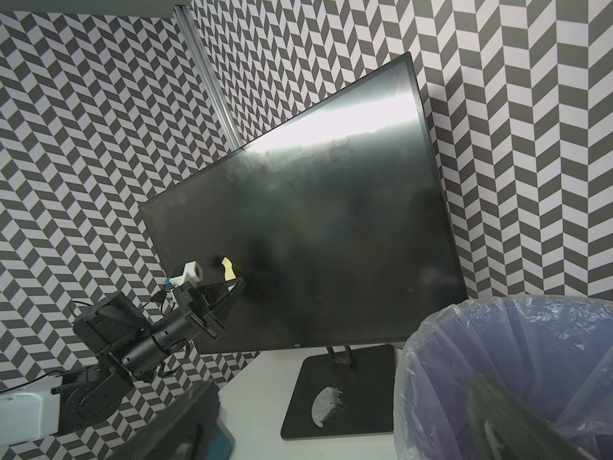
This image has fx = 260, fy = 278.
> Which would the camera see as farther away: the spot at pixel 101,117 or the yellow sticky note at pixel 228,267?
I think the spot at pixel 101,117.
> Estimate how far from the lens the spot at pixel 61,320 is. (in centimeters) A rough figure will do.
57 centimeters, roughly.
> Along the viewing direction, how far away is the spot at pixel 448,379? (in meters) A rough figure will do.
Depth: 0.27 meters.
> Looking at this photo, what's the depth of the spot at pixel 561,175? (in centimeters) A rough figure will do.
About 32 centimeters from the camera.
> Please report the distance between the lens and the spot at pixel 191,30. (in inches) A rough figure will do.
Roughly 28 inches from the viewpoint.
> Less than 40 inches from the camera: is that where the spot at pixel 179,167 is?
yes
